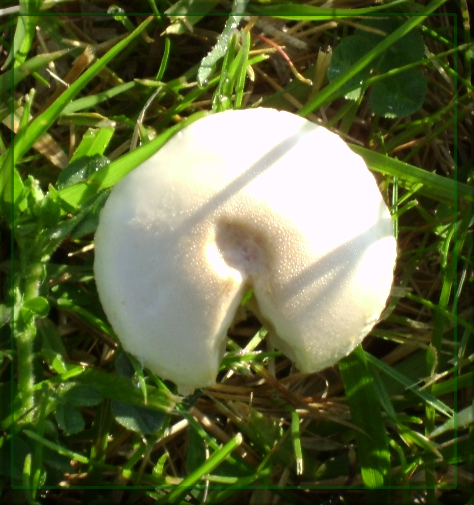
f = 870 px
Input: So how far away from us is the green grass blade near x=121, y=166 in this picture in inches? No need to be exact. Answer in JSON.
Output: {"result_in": 6}
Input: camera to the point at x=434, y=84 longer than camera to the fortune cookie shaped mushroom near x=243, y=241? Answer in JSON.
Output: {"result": true}
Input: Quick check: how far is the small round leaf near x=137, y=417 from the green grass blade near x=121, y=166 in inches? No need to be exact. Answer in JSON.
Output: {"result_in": 2}
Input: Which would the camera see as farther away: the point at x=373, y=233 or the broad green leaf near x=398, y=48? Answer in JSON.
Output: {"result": "broad green leaf near x=398, y=48"}
